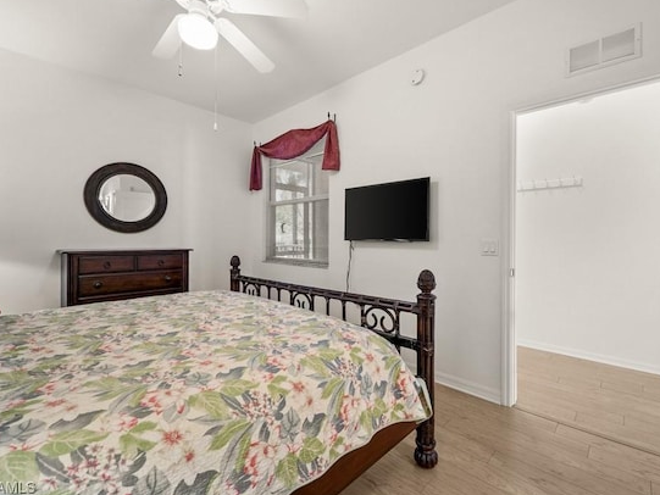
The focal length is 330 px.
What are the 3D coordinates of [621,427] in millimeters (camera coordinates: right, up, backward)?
(1726, -1062, -1920)

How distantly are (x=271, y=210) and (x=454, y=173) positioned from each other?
2.52m

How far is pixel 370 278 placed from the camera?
307 centimetres

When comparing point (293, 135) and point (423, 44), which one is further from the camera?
point (293, 135)

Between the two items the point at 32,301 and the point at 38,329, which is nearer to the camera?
the point at 38,329

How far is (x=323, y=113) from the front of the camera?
11.4ft

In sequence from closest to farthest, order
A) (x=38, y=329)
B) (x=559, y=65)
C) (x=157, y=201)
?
1. (x=38, y=329)
2. (x=559, y=65)
3. (x=157, y=201)

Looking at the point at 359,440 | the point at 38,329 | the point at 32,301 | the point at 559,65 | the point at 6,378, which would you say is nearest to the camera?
the point at 6,378

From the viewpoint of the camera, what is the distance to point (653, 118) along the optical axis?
2733 millimetres

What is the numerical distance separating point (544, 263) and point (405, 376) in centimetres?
272

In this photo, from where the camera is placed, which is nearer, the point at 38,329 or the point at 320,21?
the point at 38,329

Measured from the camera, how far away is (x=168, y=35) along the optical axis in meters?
2.02

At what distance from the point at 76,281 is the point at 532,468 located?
340 cm

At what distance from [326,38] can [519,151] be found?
2.40 meters

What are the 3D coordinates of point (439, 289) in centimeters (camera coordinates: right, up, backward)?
(86, -33, -258)

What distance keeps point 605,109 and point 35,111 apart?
5090mm

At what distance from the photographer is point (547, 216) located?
3337mm

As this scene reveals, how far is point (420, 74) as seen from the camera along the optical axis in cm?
262

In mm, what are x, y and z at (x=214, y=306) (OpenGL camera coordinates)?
(-657, -335, -1926)

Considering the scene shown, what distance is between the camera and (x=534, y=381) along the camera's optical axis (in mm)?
2598

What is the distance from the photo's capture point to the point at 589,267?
121 inches

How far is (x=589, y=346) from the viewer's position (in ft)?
9.98

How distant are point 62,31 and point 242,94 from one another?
148 cm
